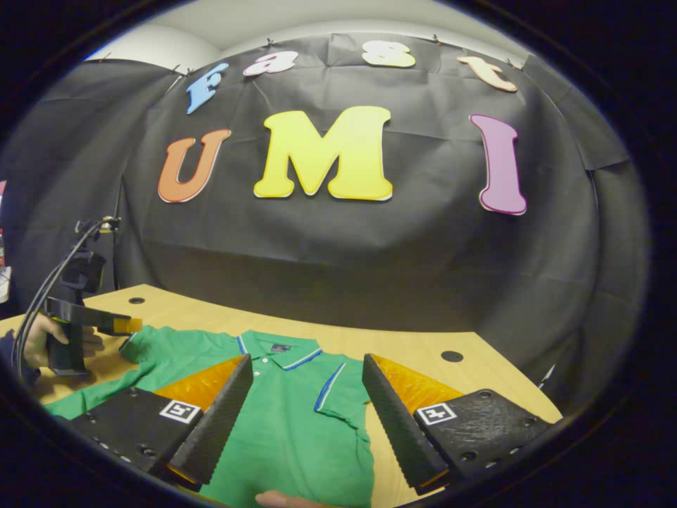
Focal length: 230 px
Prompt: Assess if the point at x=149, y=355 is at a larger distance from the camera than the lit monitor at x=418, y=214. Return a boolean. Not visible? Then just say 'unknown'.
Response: unknown

Prompt: The point at x=154, y=343 and the shirt at x=288, y=430: which of them is farther from the lens? Answer in a sentence. Not visible? Then just say 'unknown'.
Response: The point at x=154, y=343 is more distant.

Prompt: Would the point at x=267, y=291 be farther from the viewpoint than the point at x=401, y=398? Return a boolean.
Response: True

